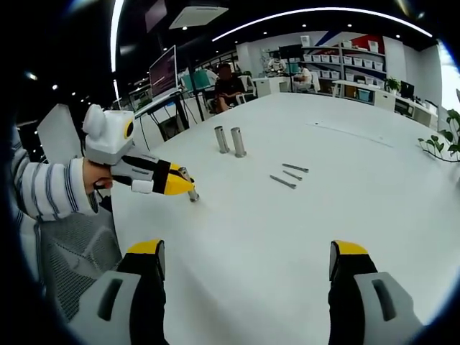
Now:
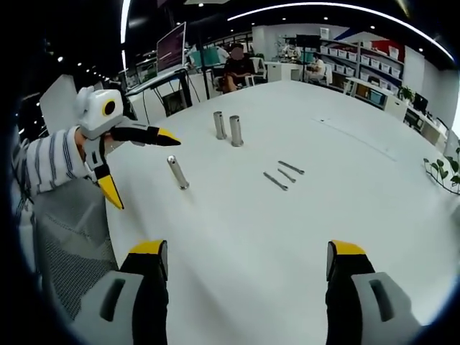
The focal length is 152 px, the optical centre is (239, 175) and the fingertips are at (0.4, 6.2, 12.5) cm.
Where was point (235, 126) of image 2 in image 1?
[237, 138]
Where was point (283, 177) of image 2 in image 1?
[288, 177]
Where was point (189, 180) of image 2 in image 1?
[198, 193]
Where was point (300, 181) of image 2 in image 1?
[305, 179]
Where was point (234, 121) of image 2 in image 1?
[236, 132]
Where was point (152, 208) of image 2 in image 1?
[163, 223]
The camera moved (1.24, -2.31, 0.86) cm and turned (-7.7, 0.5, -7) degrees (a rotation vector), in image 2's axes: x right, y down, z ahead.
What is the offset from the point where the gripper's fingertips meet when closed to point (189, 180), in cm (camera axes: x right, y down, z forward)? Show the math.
Same point in image 1: (198, 193)
Lens distortion: small
With the camera's turn undone = (198, 193) rotated by (7.7, -0.5, 7) degrees = (196, 167)
Parallax in y = 167 - 180 = -13 px
Pixels from centre = 167 - 175 = -8 px
Depth = (focal length · move down - pixels from centre · move ahead) / parallax = (152 · (-2.31) - (-8) · 0.86) / (-13) = (-351.12 - (-6.88)) / (-13) = -344.24 / (-13) = 26.5 cm
Right of the camera ≈ -9.2 cm
Down from the camera ≈ 0.9 cm
From the fingertips = (right, down, depth) - fingertips = (-9.2, 0.9, 26.5) - (0.4, 6.2, 12.5) = (-9.6, -5.3, 14.0) cm
Between the fingers? no
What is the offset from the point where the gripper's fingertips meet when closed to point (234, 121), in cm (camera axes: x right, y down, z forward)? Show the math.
Same point in image 1: (236, 132)
Lens distortion: too large to triangulate
Estimated depth ≈ 28.1 cm
Right of the camera ≈ -1.0 cm
Down from the camera ≈ -10.6 cm
From the fingertips = (right, down, depth) - fingertips = (-1.0, -10.6, 28.1) - (0.4, 6.2, 12.5) = (-1.4, -16.8, 15.6) cm
Between the fingers? no
